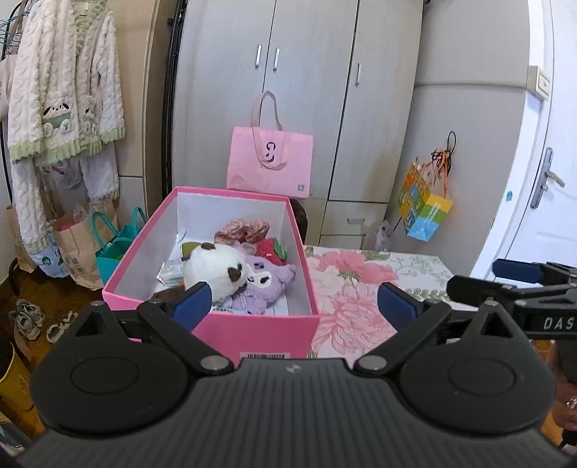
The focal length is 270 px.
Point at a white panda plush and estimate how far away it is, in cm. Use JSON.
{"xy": [219, 265], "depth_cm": 28.4}
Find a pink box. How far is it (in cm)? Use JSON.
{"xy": [195, 210], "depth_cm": 45.5}
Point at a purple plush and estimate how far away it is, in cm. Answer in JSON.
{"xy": [267, 278], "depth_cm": 34.2}
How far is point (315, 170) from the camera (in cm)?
115.5
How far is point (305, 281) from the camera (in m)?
0.283
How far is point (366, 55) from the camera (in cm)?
95.8
